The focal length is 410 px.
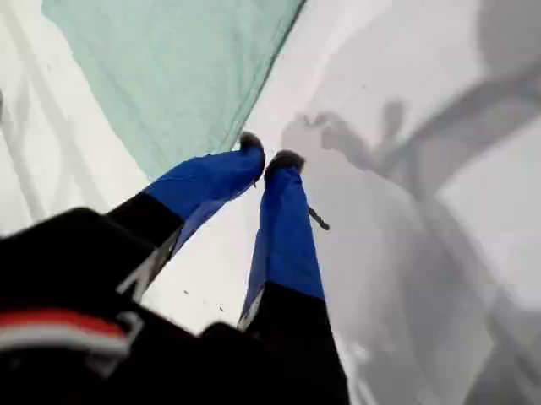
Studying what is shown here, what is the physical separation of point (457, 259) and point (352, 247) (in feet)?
0.140

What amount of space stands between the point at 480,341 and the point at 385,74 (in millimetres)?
99

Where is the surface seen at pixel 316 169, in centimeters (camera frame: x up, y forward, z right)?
(1.5, 17.9, 2.1)

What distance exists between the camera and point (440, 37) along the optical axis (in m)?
0.133

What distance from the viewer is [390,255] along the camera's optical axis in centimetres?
16.3

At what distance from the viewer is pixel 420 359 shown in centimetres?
16.3

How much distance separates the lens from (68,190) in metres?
0.380

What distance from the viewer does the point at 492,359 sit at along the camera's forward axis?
0.144 m

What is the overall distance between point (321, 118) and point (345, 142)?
0.015m

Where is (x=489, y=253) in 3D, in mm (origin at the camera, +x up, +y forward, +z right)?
(-17, 138, 73)

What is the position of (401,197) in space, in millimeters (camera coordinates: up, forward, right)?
(2, 155, 50)

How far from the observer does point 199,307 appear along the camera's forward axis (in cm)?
25.8

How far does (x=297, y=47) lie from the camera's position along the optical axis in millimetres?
174

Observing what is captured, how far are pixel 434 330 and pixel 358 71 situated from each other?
0.333ft

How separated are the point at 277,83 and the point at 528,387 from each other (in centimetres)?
14.8

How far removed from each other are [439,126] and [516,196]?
3.2cm

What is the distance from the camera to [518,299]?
13.5 cm

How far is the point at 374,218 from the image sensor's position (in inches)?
6.49
